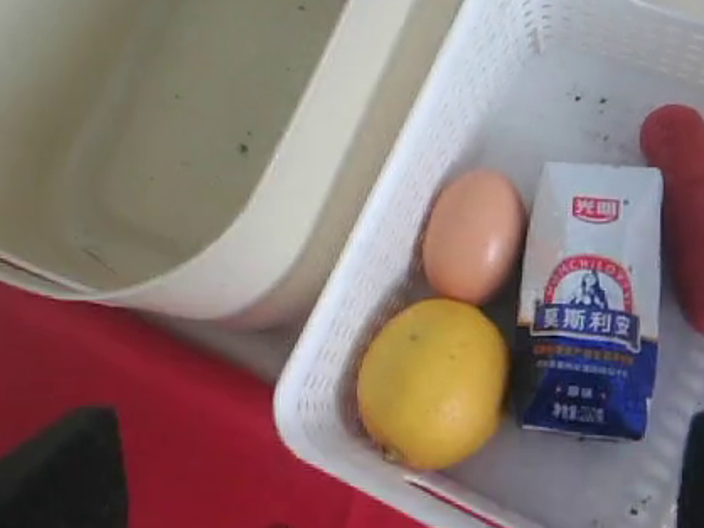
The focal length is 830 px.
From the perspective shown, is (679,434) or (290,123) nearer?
(679,434)

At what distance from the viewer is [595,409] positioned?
0.29 meters

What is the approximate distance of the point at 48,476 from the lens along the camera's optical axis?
0.304 feet

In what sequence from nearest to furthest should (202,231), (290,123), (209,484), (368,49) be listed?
(290,123) → (368,49) → (209,484) → (202,231)

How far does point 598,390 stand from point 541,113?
135mm

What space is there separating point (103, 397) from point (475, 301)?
17.1cm

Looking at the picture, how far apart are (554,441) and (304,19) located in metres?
0.23

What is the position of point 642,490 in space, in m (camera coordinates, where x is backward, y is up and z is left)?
(-0.322, -0.088, -0.113)

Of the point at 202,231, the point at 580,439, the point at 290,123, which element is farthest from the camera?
the point at 202,231

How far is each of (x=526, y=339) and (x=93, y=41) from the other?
25.0cm

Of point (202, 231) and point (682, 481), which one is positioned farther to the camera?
point (202, 231)

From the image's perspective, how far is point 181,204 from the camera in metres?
0.39

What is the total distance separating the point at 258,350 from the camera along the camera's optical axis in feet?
1.21

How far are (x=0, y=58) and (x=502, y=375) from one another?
246 millimetres

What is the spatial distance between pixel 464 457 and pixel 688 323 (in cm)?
10.8

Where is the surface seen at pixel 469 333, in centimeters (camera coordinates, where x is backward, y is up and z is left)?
(-30.3, -2.5, -4.3)

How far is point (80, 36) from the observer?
0.40 m

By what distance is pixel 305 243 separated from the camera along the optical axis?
0.979 ft

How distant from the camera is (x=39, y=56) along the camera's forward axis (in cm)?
37.8

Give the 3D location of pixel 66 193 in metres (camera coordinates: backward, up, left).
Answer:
(-0.405, 0.034, 0.135)

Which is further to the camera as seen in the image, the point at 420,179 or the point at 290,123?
the point at 420,179

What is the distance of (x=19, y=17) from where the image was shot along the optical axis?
1.181 feet

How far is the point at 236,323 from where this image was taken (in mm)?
337
